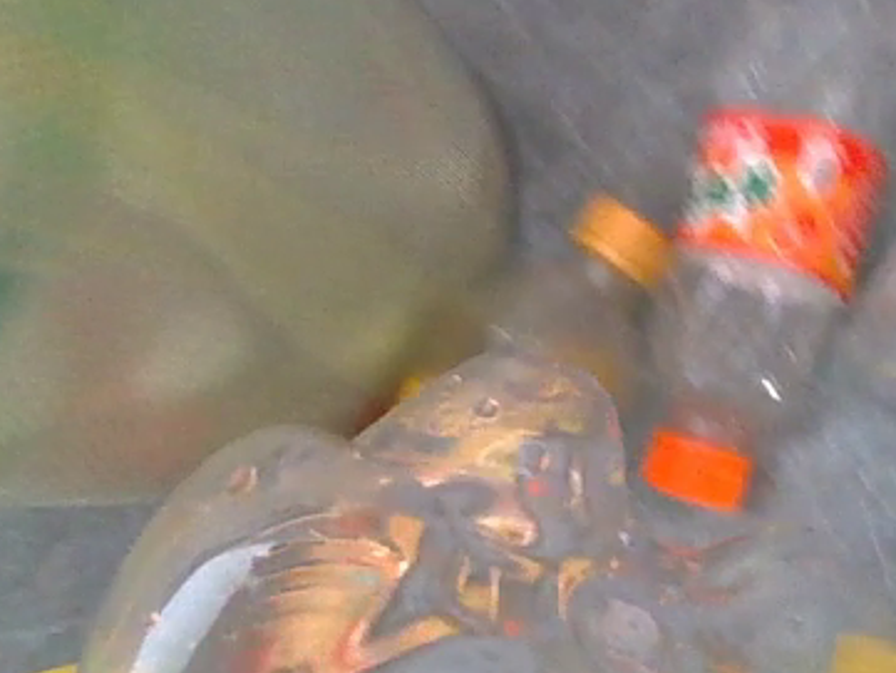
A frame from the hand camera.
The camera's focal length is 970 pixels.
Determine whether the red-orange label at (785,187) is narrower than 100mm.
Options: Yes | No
Yes
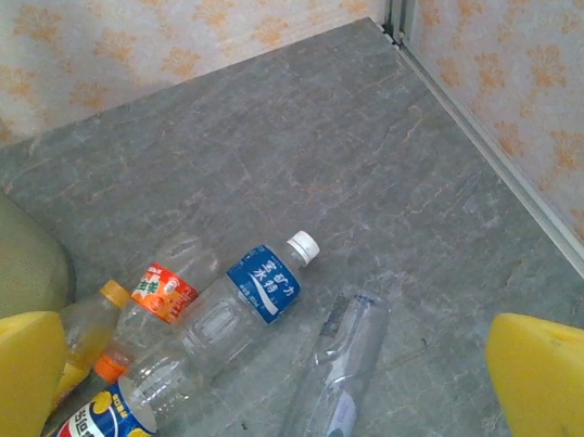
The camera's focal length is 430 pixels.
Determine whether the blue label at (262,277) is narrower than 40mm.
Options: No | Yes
No
